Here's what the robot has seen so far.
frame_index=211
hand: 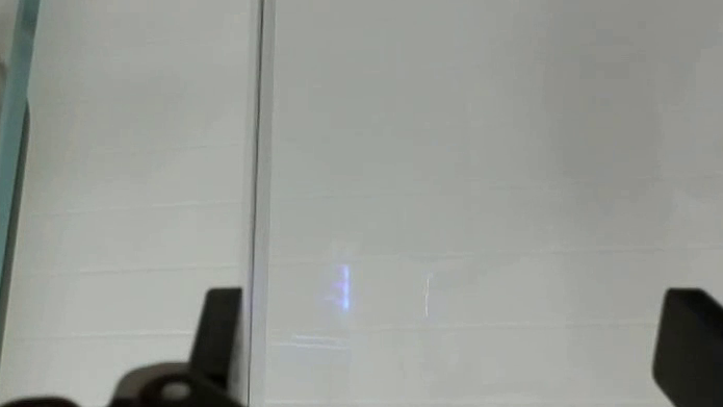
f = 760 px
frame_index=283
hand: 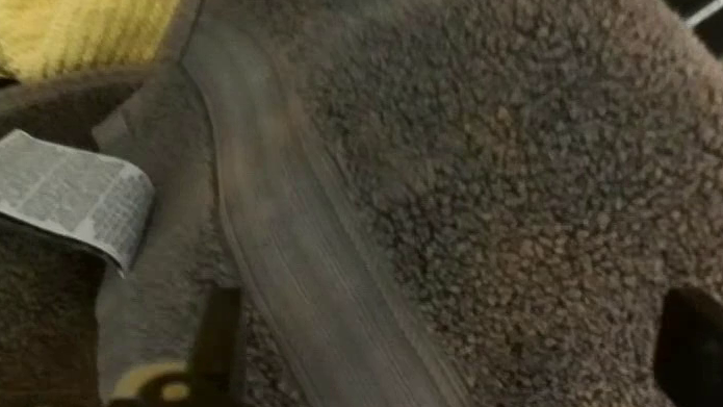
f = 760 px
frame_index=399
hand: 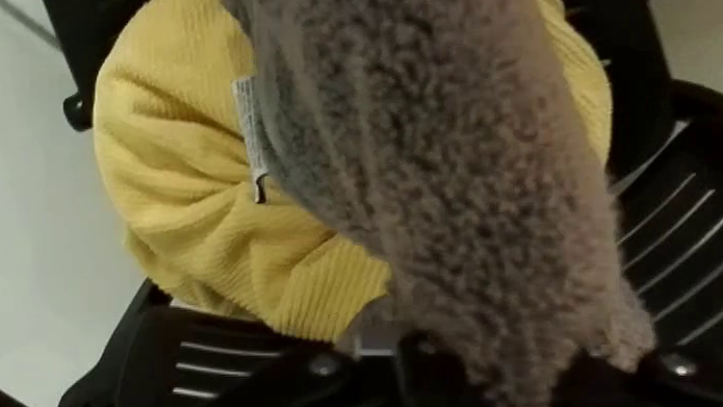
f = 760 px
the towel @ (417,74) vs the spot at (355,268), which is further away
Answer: The spot at (355,268) is more distant.
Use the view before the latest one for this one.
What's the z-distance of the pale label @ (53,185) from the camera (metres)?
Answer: Its depth is about 0.26 m.
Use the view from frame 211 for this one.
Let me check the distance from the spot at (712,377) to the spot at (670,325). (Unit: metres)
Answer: The distance is about 0.02 m.
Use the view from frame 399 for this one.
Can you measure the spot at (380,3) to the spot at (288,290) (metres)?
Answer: Around 0.43 m, point to point.
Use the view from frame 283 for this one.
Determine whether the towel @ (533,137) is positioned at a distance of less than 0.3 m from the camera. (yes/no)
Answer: Yes
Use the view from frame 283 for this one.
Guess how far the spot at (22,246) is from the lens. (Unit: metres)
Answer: 0.28 m, roughly.
